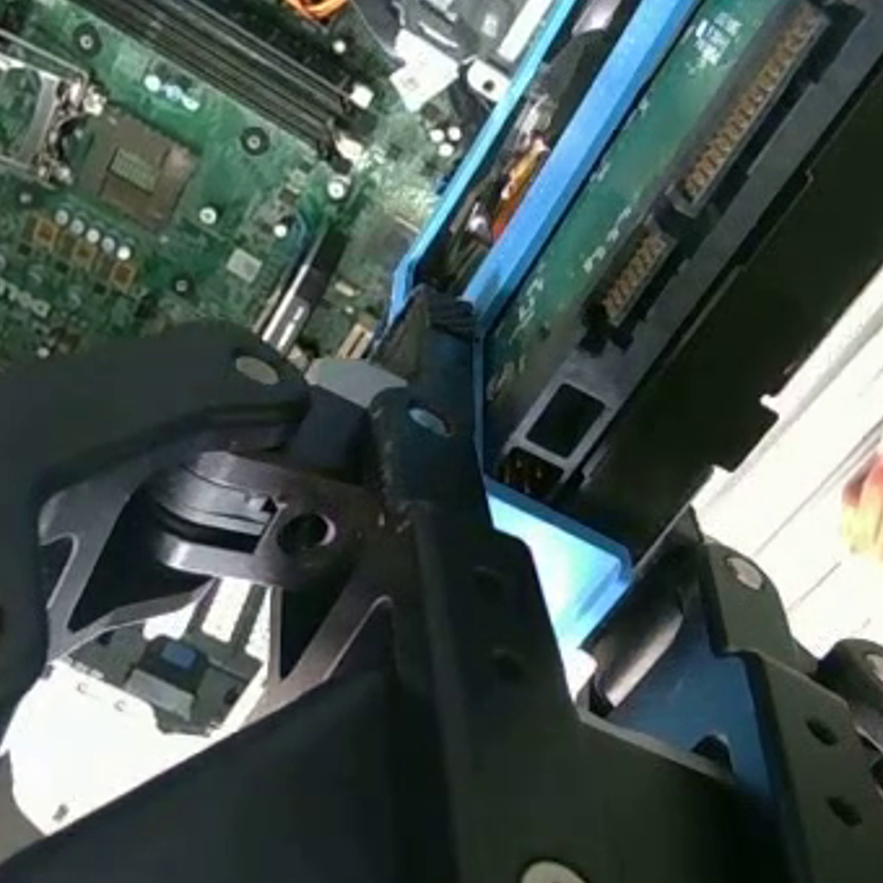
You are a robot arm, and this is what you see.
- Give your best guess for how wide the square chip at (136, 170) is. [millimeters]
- 41 mm.
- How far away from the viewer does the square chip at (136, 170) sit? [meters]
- 0.433 m.
